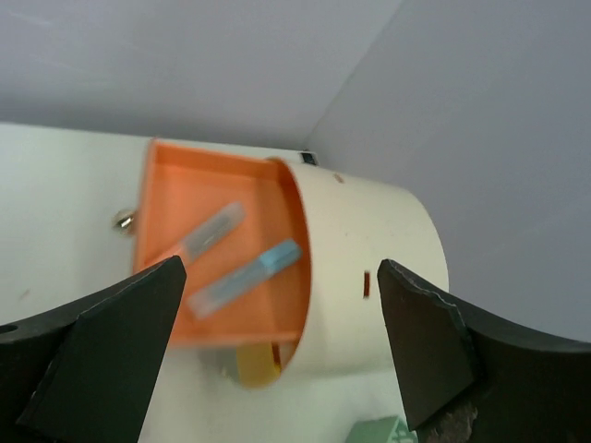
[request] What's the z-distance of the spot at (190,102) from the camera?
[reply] 59.5cm.
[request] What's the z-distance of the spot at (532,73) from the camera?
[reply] 44.0cm.
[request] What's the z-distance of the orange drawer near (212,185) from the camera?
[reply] 35.6cm.
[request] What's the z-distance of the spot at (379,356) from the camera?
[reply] 36.2cm.
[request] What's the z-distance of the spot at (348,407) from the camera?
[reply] 50.5cm.
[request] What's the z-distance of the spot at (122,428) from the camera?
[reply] 9.8cm.
